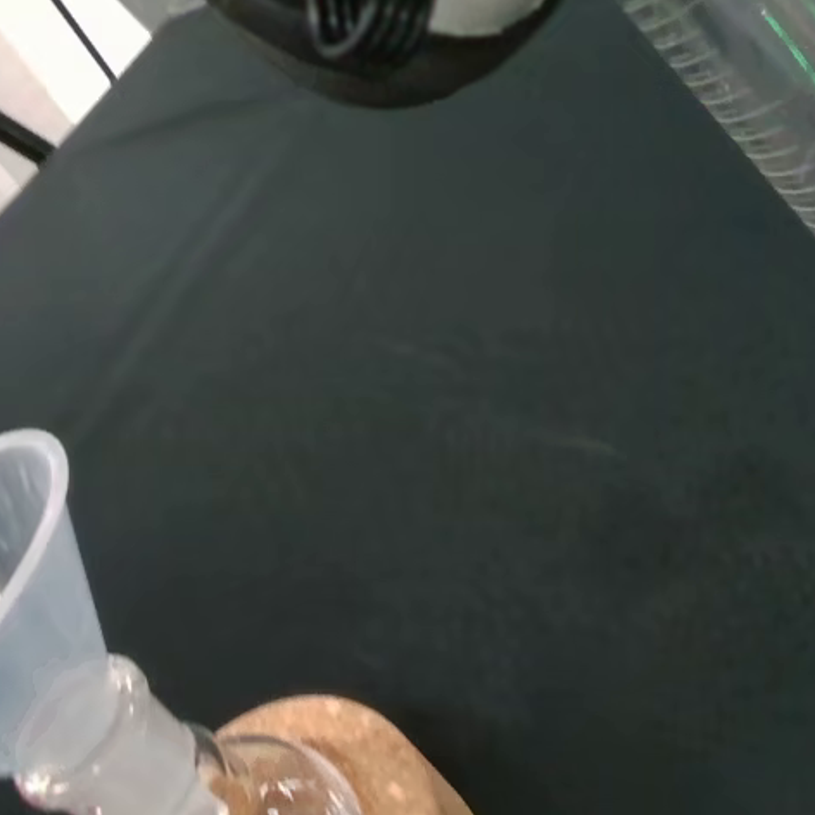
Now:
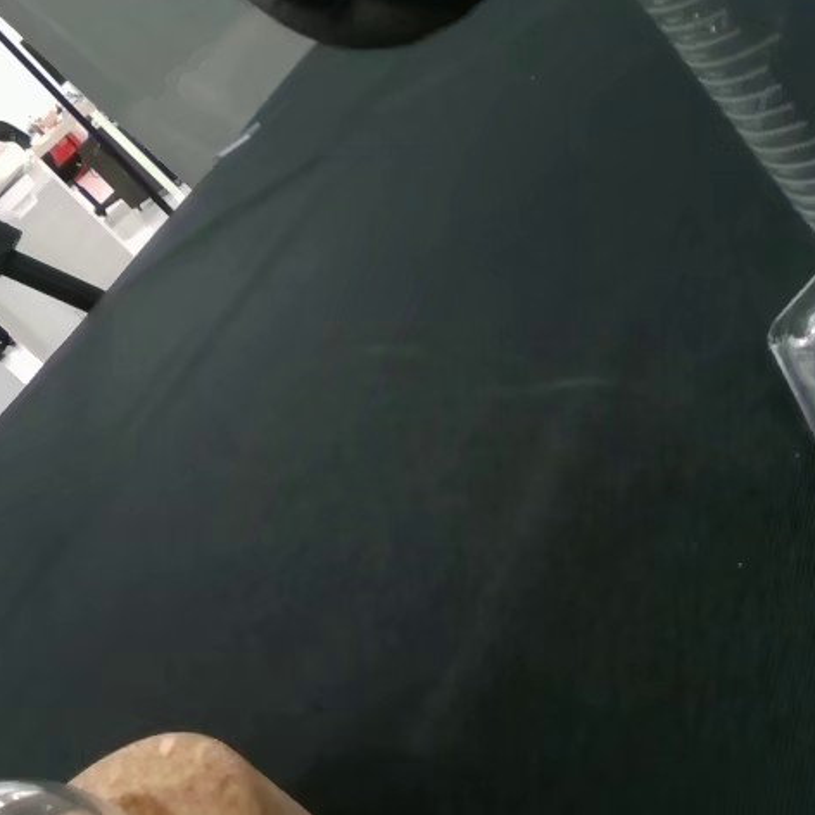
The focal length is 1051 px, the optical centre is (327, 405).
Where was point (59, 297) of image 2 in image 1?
[5, 143]
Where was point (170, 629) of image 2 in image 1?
[234, 563]
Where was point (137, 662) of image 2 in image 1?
[205, 585]
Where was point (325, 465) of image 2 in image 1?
[368, 445]
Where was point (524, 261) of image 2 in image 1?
[544, 299]
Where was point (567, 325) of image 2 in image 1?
[588, 381]
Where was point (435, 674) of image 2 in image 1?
[495, 658]
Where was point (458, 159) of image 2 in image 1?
[468, 152]
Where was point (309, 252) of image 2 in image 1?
[314, 199]
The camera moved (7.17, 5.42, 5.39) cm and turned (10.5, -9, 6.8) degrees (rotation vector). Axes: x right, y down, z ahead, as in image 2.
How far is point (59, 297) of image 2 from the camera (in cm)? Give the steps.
Same point in image 1: (5, 143)
Lens distortion: small
Corrected for the turn = (5, 143) rotated by (-10.5, 9, -6.8) degrees = (169, 374)
Disparity in x = 169 - 59 = 110 px
Pixels from centre = 169 - 327 = -158 px
Depth = (focal length * move right - pixels from centre * move ahead) / disparity = (1051 * 7.17 - (-158) * 5.39) / 110 = (7535.67 - (-851.62)) / 110 = 8387.29 / 110 = 76.2 cm
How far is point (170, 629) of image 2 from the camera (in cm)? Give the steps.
Same point in image 1: (234, 563)
Lens distortion: small
Corrected for the turn = (234, 563) rotated by (-10.5, 9, -6.8) degrees = (431, 768)
Disparity in x = 431 - 170 = 261 px
Pixels from centre = 431 - 327 = 104 px
Depth = (focal length * move right - pixels from centre * move ahead) / disparity = (1051 * 7.17 - 104 * 5.39) / 261 = (7535.67 - 560.56) / 261 = 6975.11 / 261 = 26.7 cm
